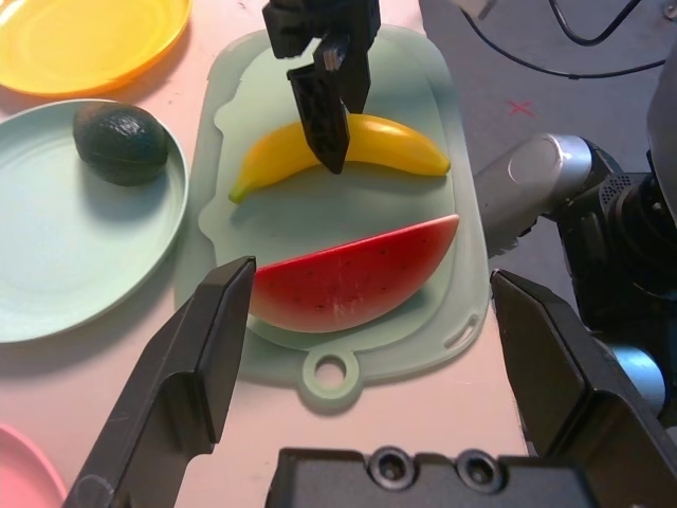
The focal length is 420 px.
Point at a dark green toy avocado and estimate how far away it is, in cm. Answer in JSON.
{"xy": [121, 140], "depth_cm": 28.9}
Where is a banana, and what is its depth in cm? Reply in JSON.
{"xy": [382, 142], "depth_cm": 31.1}
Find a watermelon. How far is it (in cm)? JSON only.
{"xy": [336, 288], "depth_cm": 22.0}
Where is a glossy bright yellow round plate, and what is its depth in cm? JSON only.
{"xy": [65, 48], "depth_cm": 39.6}
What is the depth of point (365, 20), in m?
0.254
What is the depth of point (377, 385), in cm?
24.6
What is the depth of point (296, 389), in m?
0.249
